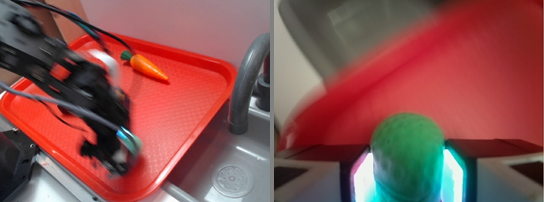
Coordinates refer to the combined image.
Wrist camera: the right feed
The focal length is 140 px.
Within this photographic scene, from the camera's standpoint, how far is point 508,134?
0.467 feet

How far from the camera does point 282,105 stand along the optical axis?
6.18 inches

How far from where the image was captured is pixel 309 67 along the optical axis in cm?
17.3
